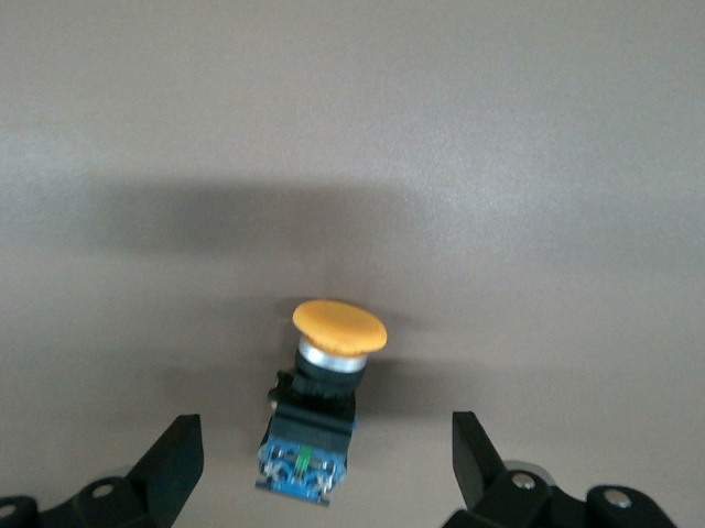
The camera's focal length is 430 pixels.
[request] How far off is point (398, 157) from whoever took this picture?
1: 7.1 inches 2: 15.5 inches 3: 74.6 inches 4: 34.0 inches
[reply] 1
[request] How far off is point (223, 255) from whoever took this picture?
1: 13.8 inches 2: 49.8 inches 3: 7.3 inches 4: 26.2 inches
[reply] 3
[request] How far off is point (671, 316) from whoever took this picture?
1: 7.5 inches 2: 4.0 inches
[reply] 1
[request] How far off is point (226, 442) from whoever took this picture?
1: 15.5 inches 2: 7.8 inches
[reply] 2
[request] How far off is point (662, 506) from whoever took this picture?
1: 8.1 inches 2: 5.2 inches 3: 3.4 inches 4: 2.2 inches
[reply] 1
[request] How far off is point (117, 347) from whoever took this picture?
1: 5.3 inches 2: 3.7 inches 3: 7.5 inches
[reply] 3
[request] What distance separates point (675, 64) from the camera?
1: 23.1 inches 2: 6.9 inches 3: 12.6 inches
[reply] 2
